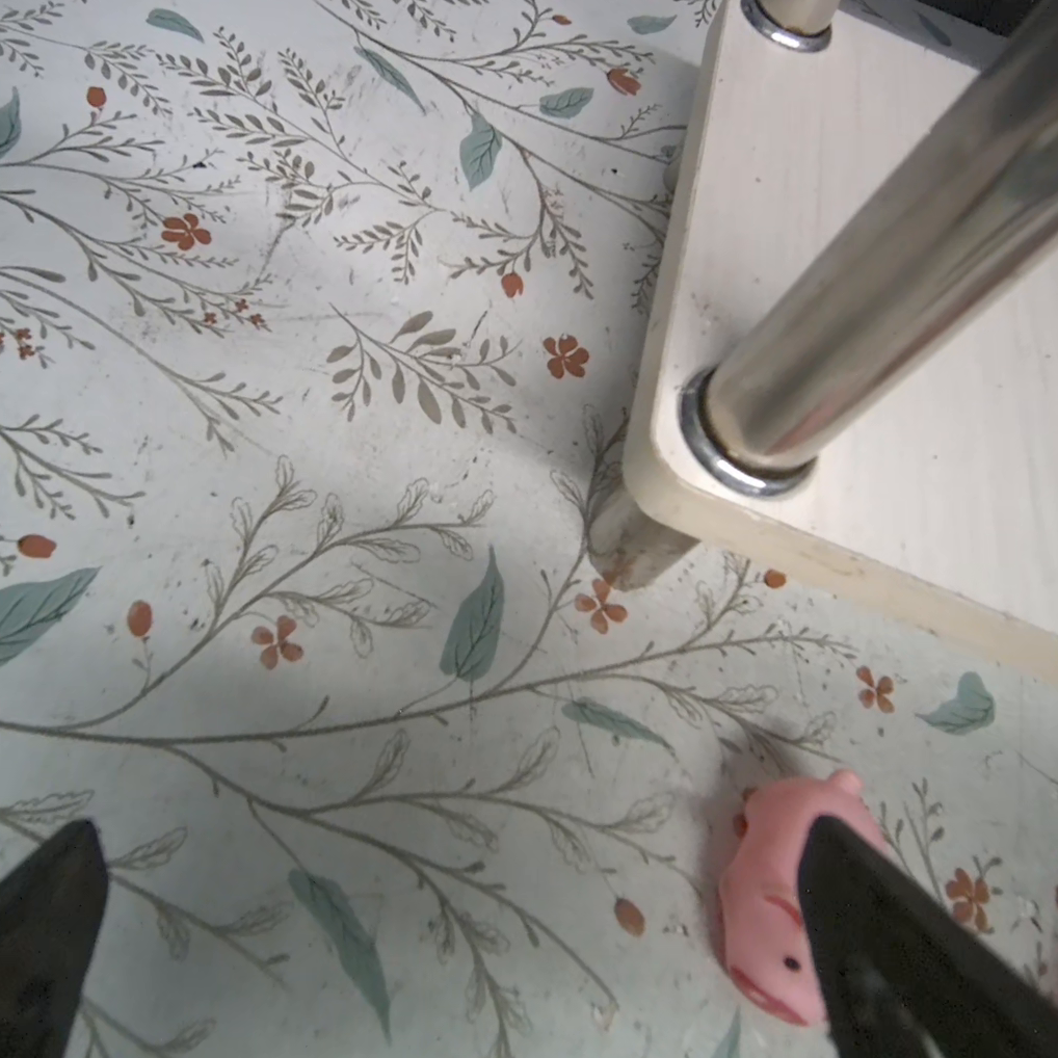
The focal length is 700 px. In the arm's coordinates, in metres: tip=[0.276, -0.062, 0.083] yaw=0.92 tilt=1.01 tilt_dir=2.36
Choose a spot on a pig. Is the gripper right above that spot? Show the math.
Pig: at (764, 899)
Spot straight below the gripper: (382, 879)
Error right in the image ≈ 0.080 m
Error up in the image ≈ -0.004 m
Image right, in the arm's axes = (cos(yaw), sin(yaw)) = (cos(0.92), sin(0.92)) = (0.606, 0.796)
Image up, in the arm's axes = (-sin(yaw), cos(yaw)) = (-0.796, 0.606)
Move = error right * image right + error up * image up = 0.080 * (0.606, 0.796) + (-0.004) * (-0.796, 0.606) = (0.052, 0.061) m
Goal = tip + move = (0.276, -0.062) + (0.052, 0.061) = (0.328, -0.001) m
Distance to move = sqrt(0.052^2 + 0.061^2) = 0.080 m
Lined up (within 0.02 m)? 0.080 >= 0.02, so no
